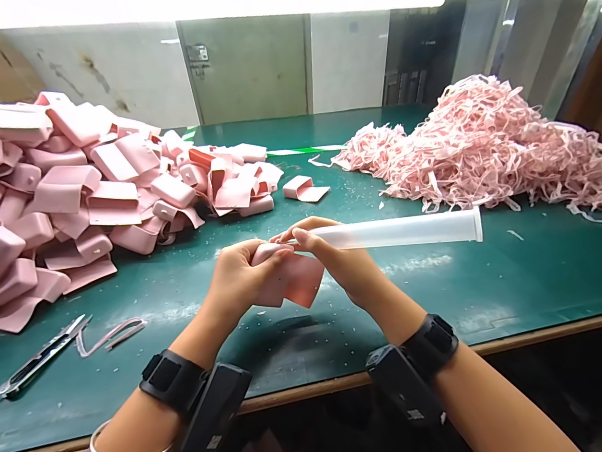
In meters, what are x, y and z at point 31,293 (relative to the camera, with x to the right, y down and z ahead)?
(-0.368, 0.092, 0.385)

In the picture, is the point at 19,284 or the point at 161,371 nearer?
the point at 161,371

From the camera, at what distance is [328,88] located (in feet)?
5.796

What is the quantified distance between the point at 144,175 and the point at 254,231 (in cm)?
22.7

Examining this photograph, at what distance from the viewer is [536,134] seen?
56.7 centimetres

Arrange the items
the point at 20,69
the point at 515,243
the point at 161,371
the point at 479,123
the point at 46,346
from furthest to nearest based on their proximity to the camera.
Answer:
the point at 20,69 > the point at 479,123 > the point at 515,243 > the point at 46,346 > the point at 161,371

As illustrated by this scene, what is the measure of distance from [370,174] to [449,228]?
0.474m

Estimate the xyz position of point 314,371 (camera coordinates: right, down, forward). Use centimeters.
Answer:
(1.4, 15.3, 29.6)

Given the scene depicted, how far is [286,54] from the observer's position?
172.8cm

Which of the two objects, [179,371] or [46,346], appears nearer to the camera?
[179,371]

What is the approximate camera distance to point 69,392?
0.288 metres

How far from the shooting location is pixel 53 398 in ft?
0.931

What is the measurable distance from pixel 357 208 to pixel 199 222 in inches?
12.22

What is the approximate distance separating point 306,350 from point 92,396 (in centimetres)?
22.1

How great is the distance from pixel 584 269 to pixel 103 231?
27.74 inches

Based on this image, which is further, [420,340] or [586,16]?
[586,16]

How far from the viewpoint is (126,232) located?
1.520 feet

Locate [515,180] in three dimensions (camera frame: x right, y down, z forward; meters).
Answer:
(0.401, -0.084, 0.530)

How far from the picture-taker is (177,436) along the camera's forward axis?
23.2cm

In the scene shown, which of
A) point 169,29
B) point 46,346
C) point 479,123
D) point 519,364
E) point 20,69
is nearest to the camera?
point 46,346

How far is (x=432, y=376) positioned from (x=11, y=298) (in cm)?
52.9

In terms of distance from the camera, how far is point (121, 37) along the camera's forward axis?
1.368 metres

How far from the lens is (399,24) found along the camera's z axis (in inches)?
76.91
